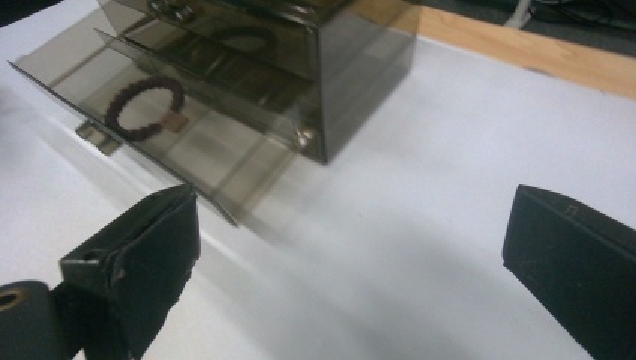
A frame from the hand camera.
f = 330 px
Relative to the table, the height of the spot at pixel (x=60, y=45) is 2.1 inches.
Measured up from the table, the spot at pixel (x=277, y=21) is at 3.9 inches.
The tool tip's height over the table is 3.5 inches.
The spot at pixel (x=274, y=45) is 3.3 inches above the table.
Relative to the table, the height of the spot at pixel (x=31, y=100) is 0.0 inches.
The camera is 7.2 inches above the table.
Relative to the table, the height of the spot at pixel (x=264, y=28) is 3.6 inches.
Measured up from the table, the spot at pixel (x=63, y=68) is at 1.5 inches.
